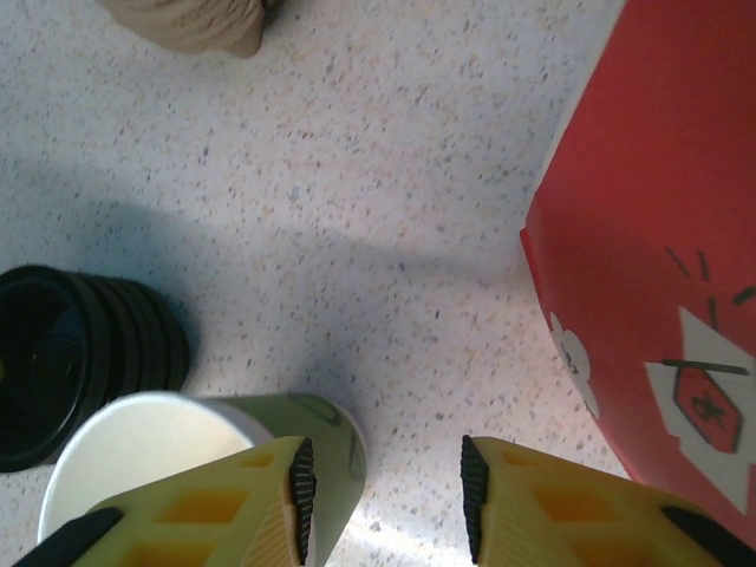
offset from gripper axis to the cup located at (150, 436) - left by 7.2 cm, down by 3.2 cm
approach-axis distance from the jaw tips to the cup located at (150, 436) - 3.8 cm
